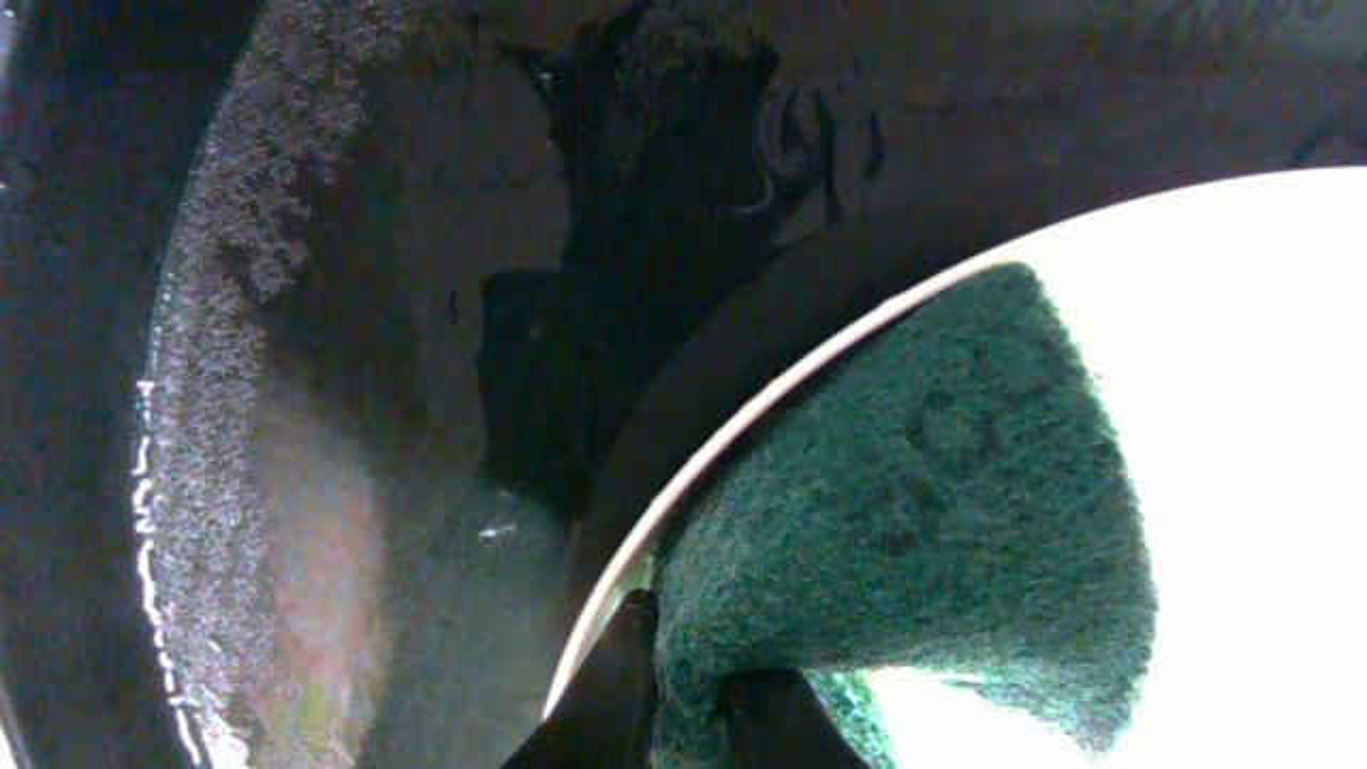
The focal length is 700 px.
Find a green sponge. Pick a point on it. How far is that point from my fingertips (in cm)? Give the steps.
Where the fingertips would meet: at (682, 630), depth ~ 9.5 cm
Green sponge: at (913, 535), depth ~ 10.4 cm
Ahead = object depth - fingertip depth = 10.4 - 9.5 = 0.9 cm
Right of the fingertips ~ 3.5 cm
Down from the fingertips ~ -1.1 cm
Total distance = sqrt(ahead**2 + right**2 + down**2) = sqrt(0.9**2 + 3.5**2 + (-1.1)**2) = 3.8 cm
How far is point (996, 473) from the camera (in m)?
0.105
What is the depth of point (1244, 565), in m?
0.112
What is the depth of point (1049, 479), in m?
0.107
